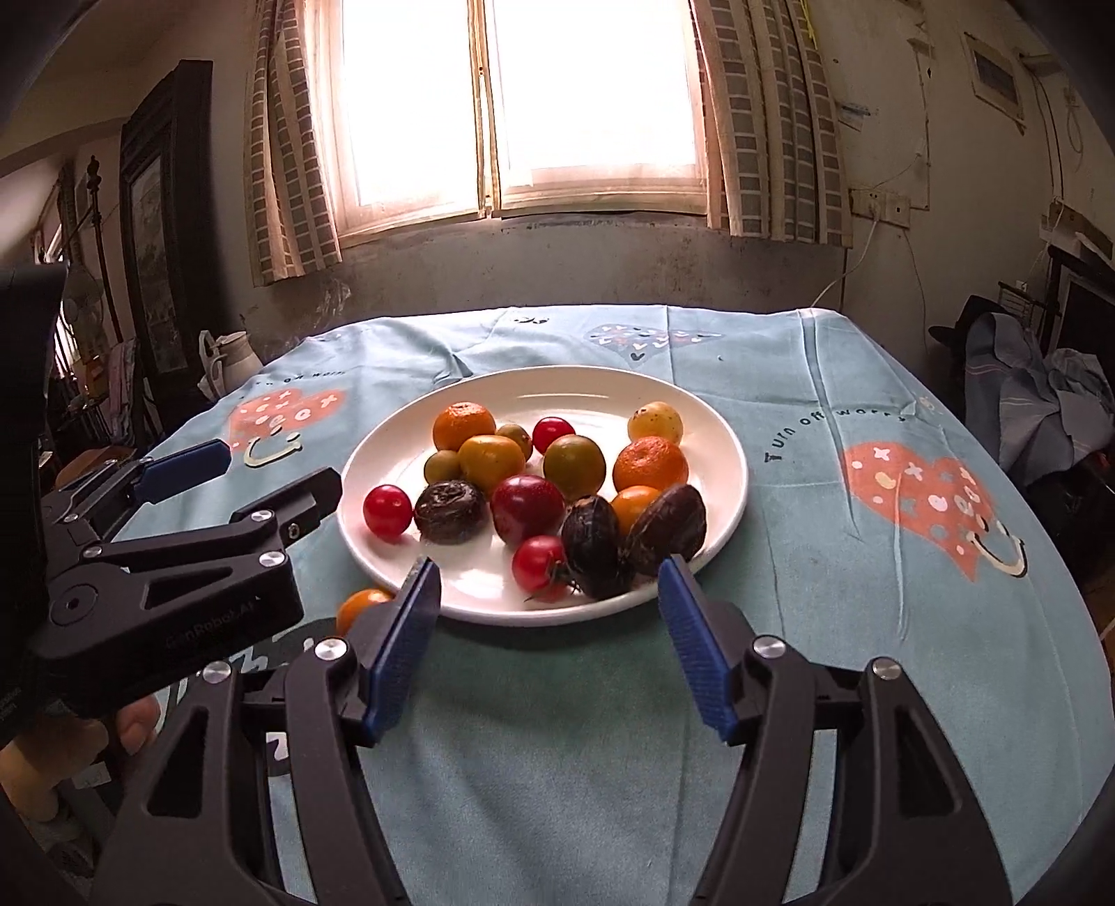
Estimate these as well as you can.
If the wrinkled brown fruit seen at column 675, row 523 and the orange fruit seen at column 648, row 461 swapped places, would the wrinkled brown fruit seen at column 675, row 523 end up closer to the camera than it is now?
=> no
If you edit the photo so the red tomato seen at column 389, row 511 and the orange fruit seen at column 648, row 461 trade places, would the orange fruit seen at column 648, row 461 then be on the right or left of the red tomato seen at column 389, row 511?
=> left
Pulled directly away from the camera, would the wrinkled brown fruit seen at column 675, row 523 lead the way ahead of the orange fruit seen at column 648, row 461?
=> no
Which way, left or right in the camera's view, would the wrinkled brown fruit seen at column 675, row 523 move if kicked on the side turned away from the red tomato seen at column 389, row 511?
=> left
